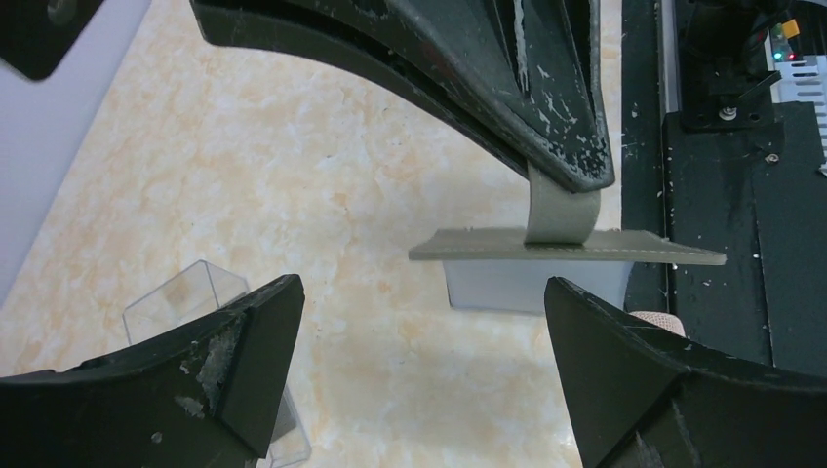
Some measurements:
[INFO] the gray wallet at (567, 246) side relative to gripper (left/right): Right
